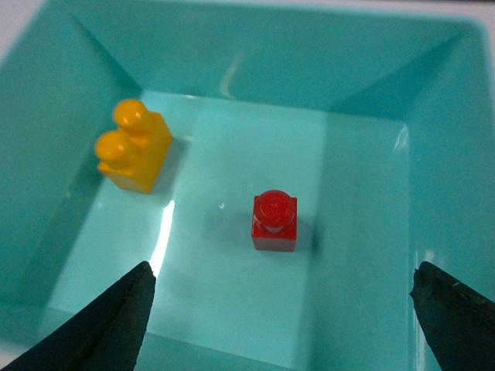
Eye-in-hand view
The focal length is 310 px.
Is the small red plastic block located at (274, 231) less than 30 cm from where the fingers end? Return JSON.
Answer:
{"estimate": true}
